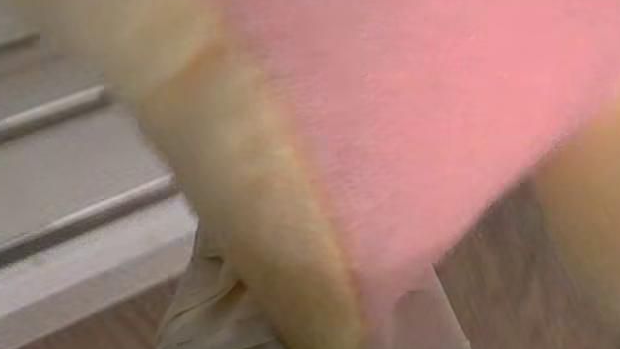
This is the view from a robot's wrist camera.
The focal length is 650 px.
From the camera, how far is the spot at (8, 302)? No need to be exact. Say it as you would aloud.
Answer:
Two hundred ten millimetres
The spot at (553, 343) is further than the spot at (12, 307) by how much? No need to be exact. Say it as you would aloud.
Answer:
One hundred ninety-nine millimetres
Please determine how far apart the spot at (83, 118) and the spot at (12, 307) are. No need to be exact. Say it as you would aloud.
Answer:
Seventy-one millimetres
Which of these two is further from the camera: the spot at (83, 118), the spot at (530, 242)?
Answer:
The spot at (530, 242)
